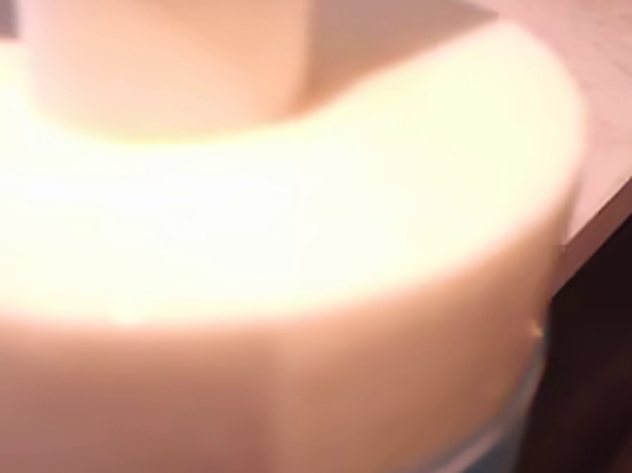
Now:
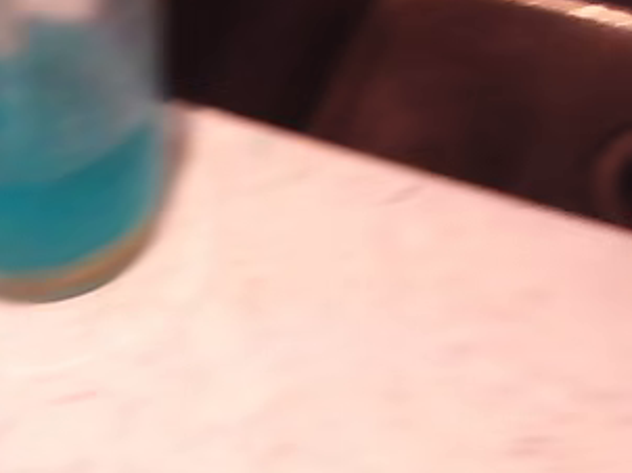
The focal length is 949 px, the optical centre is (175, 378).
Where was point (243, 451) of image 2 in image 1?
out of view
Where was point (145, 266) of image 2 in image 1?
out of view
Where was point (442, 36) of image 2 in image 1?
out of view
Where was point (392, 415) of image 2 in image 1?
out of view
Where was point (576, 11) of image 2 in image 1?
out of view
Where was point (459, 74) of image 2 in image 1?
out of view
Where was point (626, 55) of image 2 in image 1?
out of view
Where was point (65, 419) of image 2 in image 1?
out of view
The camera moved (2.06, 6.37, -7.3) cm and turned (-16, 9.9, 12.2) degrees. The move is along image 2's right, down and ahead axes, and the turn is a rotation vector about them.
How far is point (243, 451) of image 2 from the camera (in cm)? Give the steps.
Match in image 1: out of view, so can't triangulate
Depth by eye ≈ 19.6 cm
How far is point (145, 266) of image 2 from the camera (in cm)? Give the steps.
Match in image 1: out of view, so can't triangulate
Depth by eye ≈ 22.3 cm
